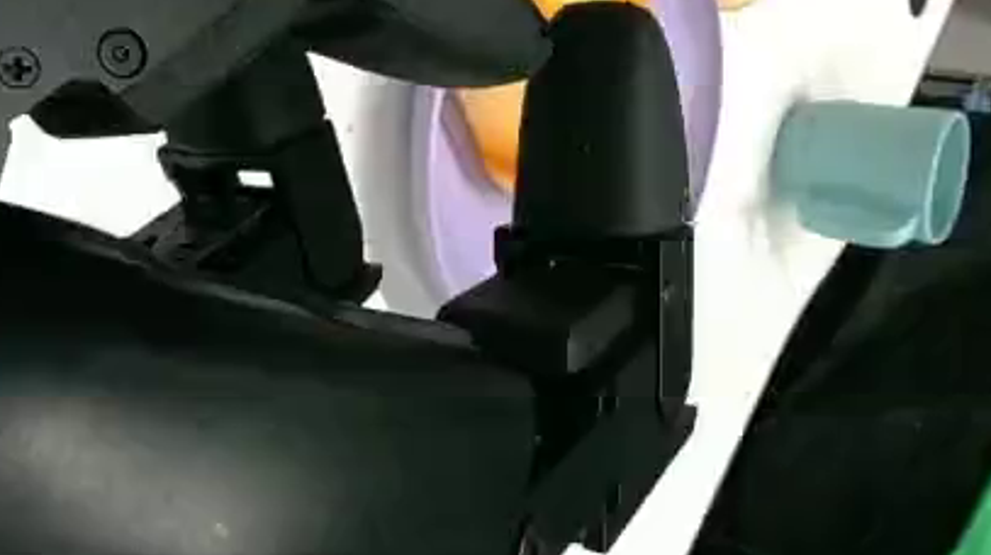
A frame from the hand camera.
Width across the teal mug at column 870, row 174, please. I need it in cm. Roughly 11.0 centimeters.
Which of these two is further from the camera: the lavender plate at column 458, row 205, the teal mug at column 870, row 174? The teal mug.
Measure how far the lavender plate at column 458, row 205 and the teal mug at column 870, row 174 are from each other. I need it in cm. Roughly 28.1 centimeters.
